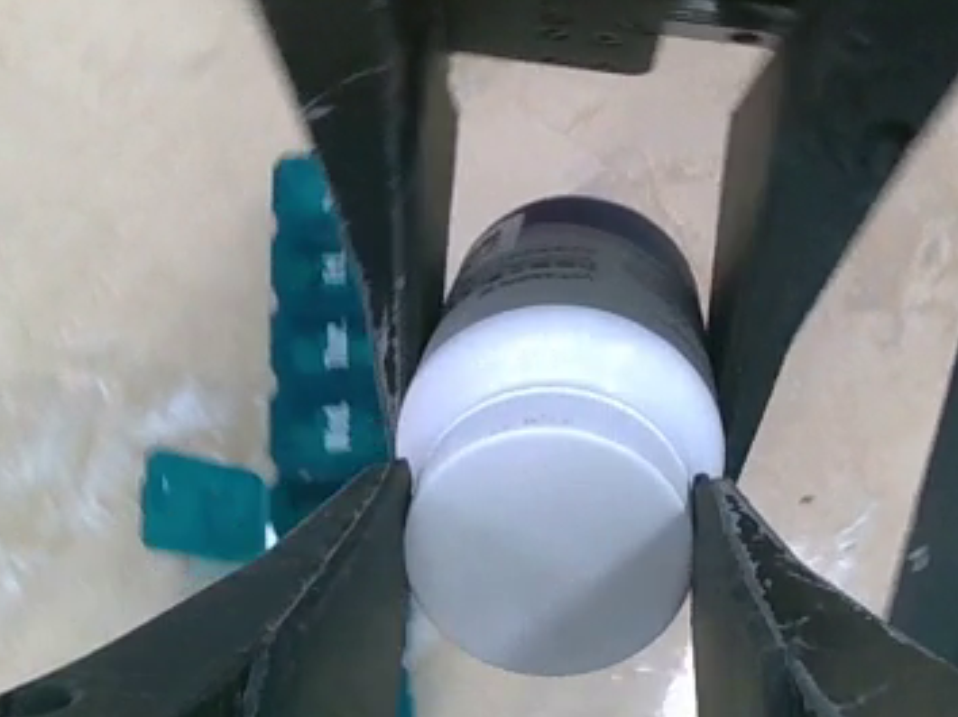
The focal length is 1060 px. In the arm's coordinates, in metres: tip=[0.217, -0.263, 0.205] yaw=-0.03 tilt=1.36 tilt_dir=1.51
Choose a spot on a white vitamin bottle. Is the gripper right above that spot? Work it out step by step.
White vitamin bottle: pixel (556, 420)
Going straight down, the gripper lands at: (549, 493)
Gap right in the image ≈ -0.002 m
Gap up in the image ≈ 0.004 m
Image right, in the arm's axes = (cos(yaw), sin(yaw)) = (cos(-0.03), sin(-0.03)) = (1.000, -0.030)
Image up, in the arm's axes = (-sin(yaw), cos(yaw)) = (0.030, 1.000)
Move = gap right × image right + gap up × image up = -0.002 × (1.000, -0.030) + 0.004 × (0.030, 1.000) = (-0.002, 0.004) m
New position = tip + move = (0.217, -0.263) + (-0.002, 0.004) = (0.215, -0.259) m
Distance to move = √((-0.002)² + 0.004²) = 0.004 m
Lined up (within 0.02 m)? 0.004 < 0.02, so yes
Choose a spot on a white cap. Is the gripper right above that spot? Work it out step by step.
White cap: pixel (550, 528)
Going straight down, the gripper lands at: (549, 493)
Gap right in the image ≈ -0.001 m
Gap up in the image ≈ -0.008 m
Image right, in the arm's axes = (cos(yaw), sin(yaw)) = (cos(-0.03), sin(-0.03)) = (1.000, -0.030)
Image up, in the arm's axes = (-sin(yaw), cos(yaw)) = (0.030, 1.000)
Move = gap right × image right + gap up × image up = -0.001 × (1.000, -0.030) + (-0.008) × (0.030, 1.000) = (-0.001, -0.008) m
New position = tip + move = (0.217, -0.263) + (-0.001, -0.008) = (0.216, -0.271) m
Distance to move = √((-0.001)² + (-0.008)²) = 0.008 m
Lined up (within 0.02 m)? 0.008 < 0.02, so yes
